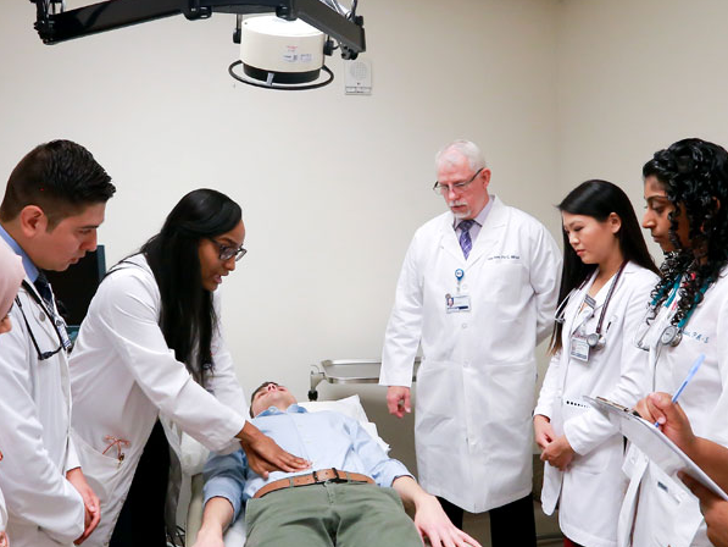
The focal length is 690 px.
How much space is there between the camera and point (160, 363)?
72.4 inches

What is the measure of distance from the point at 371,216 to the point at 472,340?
1.17 metres

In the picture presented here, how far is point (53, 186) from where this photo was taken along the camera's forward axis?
1501 millimetres

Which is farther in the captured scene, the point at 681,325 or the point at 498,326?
the point at 498,326

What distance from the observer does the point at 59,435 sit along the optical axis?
159 cm

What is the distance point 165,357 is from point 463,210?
1242mm

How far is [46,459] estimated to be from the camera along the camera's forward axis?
140 cm

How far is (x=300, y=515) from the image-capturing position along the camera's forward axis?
69.2 inches

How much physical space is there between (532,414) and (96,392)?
1.48m

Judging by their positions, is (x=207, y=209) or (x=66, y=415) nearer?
(x=66, y=415)

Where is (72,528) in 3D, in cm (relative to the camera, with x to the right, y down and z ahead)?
(-60, 53, 147)

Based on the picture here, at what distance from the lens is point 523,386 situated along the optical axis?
248 centimetres

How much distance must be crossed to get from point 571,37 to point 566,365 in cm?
207

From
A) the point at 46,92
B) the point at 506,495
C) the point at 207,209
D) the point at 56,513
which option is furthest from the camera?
the point at 46,92

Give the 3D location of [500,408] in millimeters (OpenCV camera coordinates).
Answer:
(494, 486, 2460)

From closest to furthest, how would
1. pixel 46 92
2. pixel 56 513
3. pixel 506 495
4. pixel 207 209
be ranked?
pixel 56 513, pixel 207 209, pixel 506 495, pixel 46 92

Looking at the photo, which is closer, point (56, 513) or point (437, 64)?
point (56, 513)

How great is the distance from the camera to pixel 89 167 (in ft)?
5.09

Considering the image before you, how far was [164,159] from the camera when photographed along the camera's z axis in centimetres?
326

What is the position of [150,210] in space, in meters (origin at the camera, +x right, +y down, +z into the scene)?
(-0.97, -0.29, 3.27)

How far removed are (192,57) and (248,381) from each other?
1521 millimetres

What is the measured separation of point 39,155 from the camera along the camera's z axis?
151 centimetres

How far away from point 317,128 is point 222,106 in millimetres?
448
